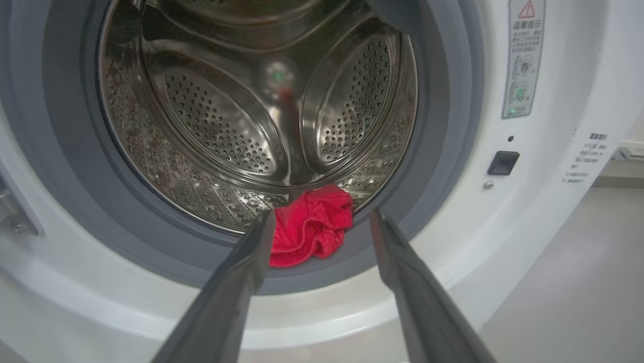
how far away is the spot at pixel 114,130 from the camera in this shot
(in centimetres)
22.0 cm
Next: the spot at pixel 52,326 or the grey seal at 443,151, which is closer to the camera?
the grey seal at 443,151
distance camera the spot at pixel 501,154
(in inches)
7.9 in
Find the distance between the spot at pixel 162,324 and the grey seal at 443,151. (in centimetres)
32.6 cm
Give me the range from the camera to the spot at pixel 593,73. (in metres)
0.156 m
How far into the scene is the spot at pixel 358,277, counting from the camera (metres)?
0.266 m
